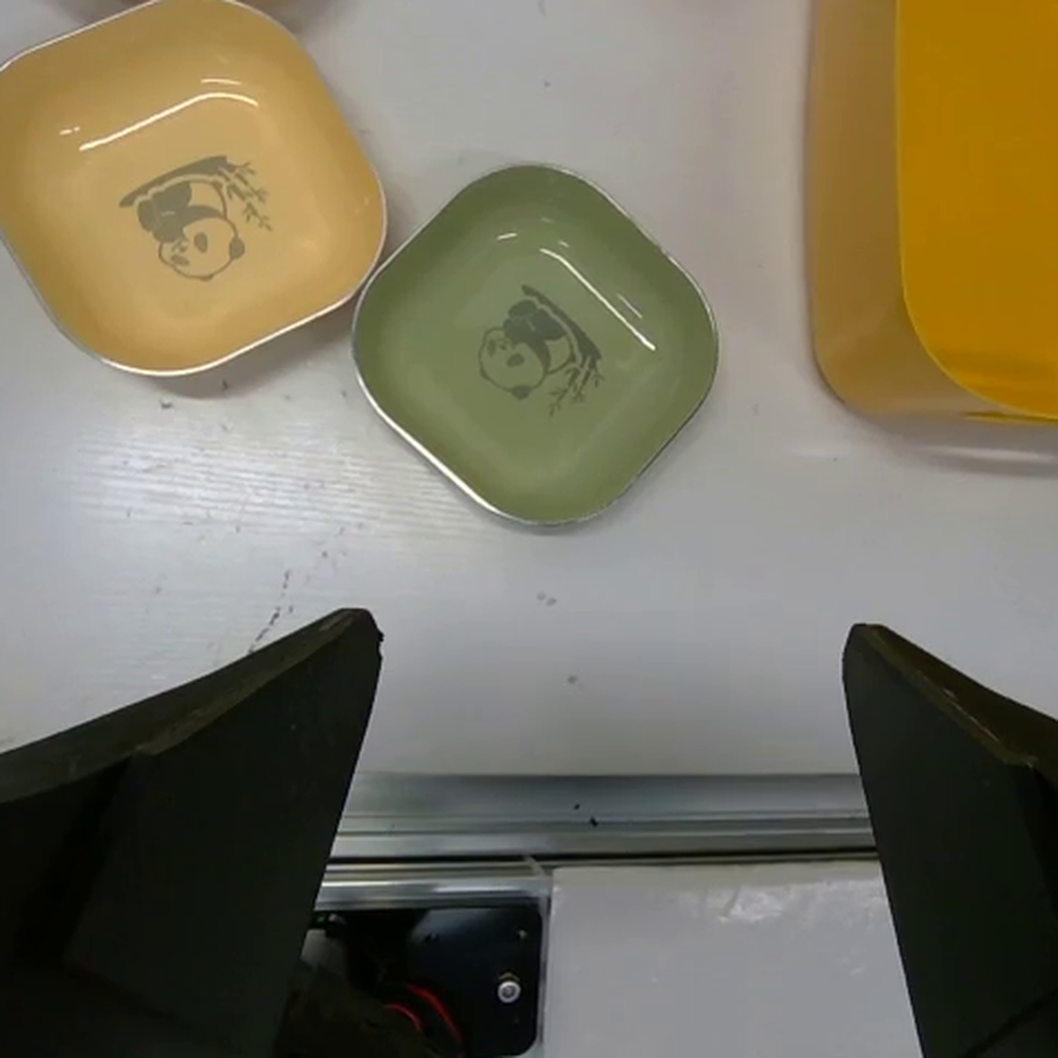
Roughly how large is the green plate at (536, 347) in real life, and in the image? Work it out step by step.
Actual span ≈ 14.2 cm
Edges: (421, 232), (649, 459)
Span in the image = √((649 - 421)² + (459 - 232)²) = 322 px
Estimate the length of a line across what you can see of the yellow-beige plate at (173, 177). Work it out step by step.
Actual span ≈ 14.5 cm
Edges: (25, 267), (330, 94)
Span in the image = √((330 - 25)² + (267 - 94)²) = 351 px
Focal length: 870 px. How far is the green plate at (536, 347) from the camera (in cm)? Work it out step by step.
Distance = focal length · actual span / span in the image = 870 · 14.2 / 322 = 38.4 cm
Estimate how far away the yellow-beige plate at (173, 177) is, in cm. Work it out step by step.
Distance = focal length · actual span / span in the image = 870 · 14.5 / 351 = 35.9 cm
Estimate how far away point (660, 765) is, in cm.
42.3
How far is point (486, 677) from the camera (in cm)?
40.5
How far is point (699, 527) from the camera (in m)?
0.43
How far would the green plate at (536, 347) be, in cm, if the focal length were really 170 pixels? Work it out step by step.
Distance = focal length · actual span / span in the image = 170 · 14.2 / 322 = 7.5 cm
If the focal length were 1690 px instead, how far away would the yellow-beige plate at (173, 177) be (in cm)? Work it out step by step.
Distance = focal length · actual span / span in the image = 1690 · 14.5 / 351 = 69.8 cm
